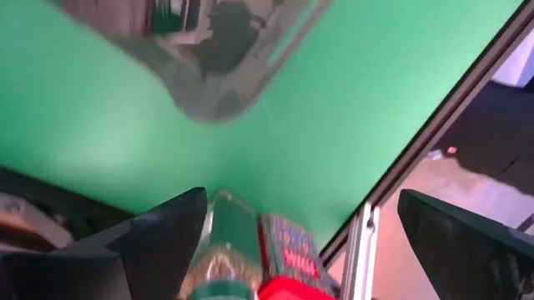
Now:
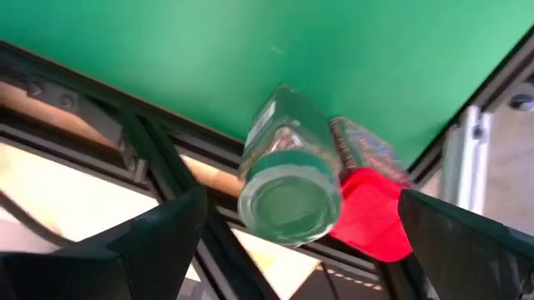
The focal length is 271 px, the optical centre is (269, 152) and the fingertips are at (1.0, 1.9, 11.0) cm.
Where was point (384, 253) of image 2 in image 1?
out of view
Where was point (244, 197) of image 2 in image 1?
out of view
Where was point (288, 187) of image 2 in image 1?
out of view
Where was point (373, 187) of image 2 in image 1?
[287, 293]
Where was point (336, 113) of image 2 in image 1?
[265, 208]
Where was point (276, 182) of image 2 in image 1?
out of view
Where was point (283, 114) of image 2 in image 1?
[217, 239]
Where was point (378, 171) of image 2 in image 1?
[293, 271]
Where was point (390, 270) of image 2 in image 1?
out of view
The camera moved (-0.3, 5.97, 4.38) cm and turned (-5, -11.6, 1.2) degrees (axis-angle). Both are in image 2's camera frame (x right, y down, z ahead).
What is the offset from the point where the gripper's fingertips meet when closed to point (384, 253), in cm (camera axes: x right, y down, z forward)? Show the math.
Match in image 1: out of view, so can't triangulate
Depth ≈ 16.6 cm
Right of the camera = (x - centre x) · depth / focal length = (384 - 269) · 16.6 / 271 = 7.0 cm
Down from the camera = (y - centre y) · depth / focal length = (253 - 152) · 16.6 / 271 = 6.2 cm
Offset = (right, down, depth) - fingertips = (7.0, 6.2, 16.6) - (1.0, 1.9, 11.0) = (6.0, 4.3, 5.6) cm
Would closing now pinch that exact spot? no
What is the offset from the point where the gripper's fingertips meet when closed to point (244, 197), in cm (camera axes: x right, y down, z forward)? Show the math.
Match in image 1: out of view, so can't triangulate
Depth ≈ 11.5 cm
Right of the camera = (x - centre x) · depth / focal length = (244 - 269) · 11.5 / 271 = -1.1 cm
Down from the camera = (y - centre y) · depth / focal length = (197 - 152) · 11.5 / 271 = 1.9 cm
Offset = (right, down, depth) - fingertips = (-1.1, 1.9, 11.5) - (1.0, 1.9, 11.0) = (-2.1, 0.0, 0.5) cm
Would closing now pinch that exact spot? maybe
